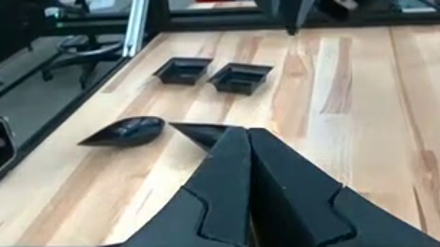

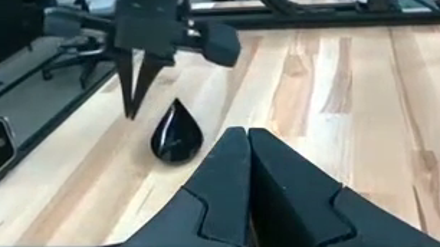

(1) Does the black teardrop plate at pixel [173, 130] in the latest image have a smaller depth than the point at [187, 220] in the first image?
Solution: no
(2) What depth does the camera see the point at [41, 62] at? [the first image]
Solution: about 3.089 metres
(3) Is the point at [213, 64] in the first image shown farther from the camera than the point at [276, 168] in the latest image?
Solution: yes
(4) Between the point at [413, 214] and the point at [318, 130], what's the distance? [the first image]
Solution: about 0.139 metres
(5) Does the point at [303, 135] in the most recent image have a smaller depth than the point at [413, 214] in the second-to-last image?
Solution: no
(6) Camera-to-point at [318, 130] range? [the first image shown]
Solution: about 0.461 metres
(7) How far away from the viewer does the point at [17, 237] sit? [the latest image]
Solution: about 0.368 metres
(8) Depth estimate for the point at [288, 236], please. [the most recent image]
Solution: about 0.076 metres
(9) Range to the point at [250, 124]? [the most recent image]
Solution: about 0.488 metres
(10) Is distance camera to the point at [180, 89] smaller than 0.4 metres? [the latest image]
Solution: no
